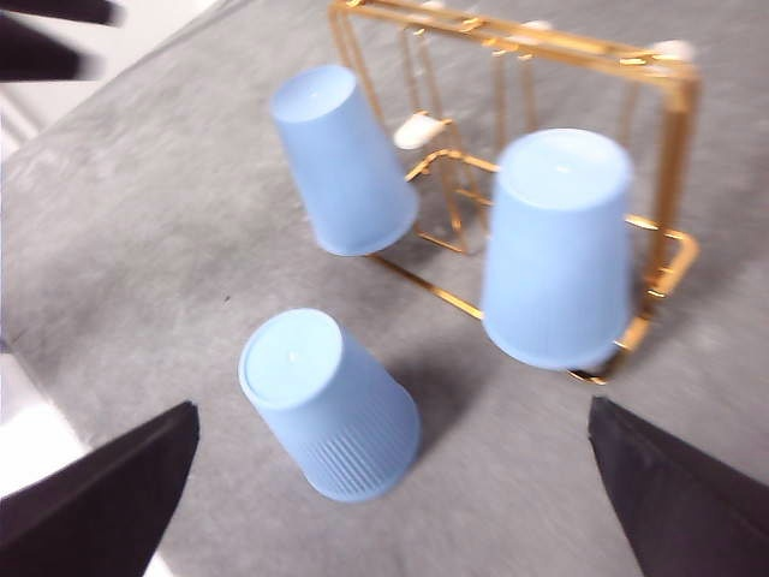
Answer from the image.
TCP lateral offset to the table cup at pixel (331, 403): left 0.03 meters
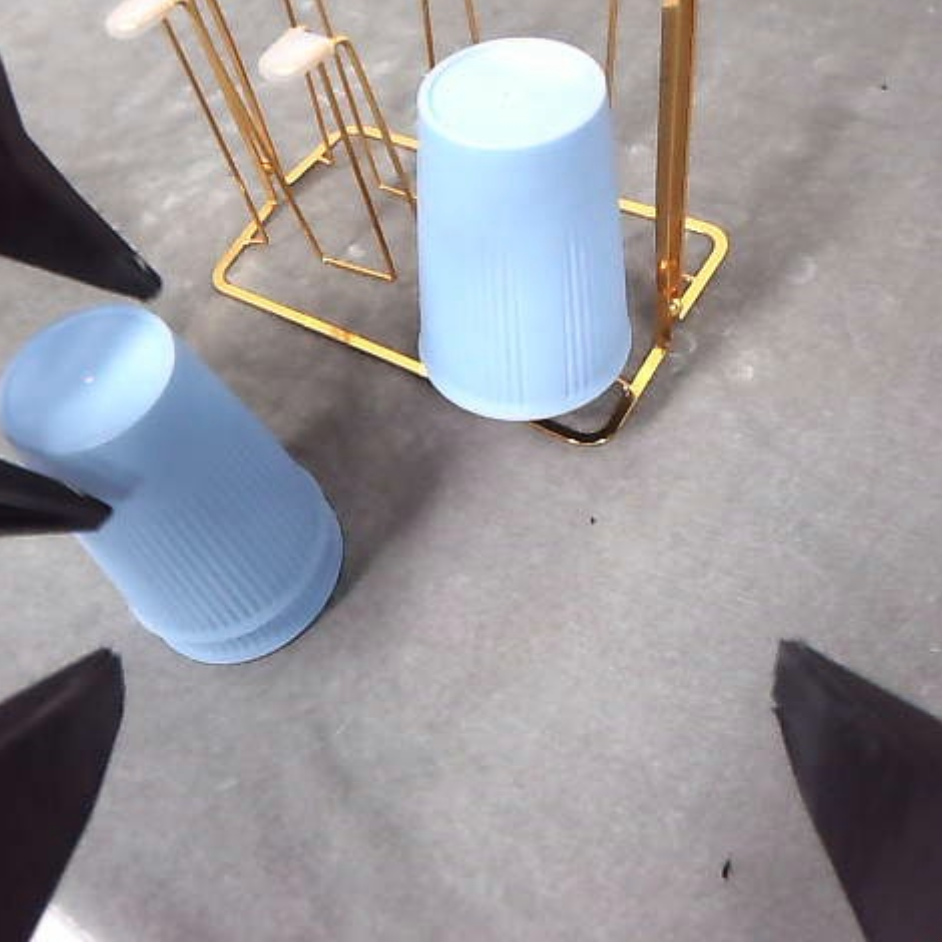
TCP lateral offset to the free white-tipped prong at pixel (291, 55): left 0.05 meters
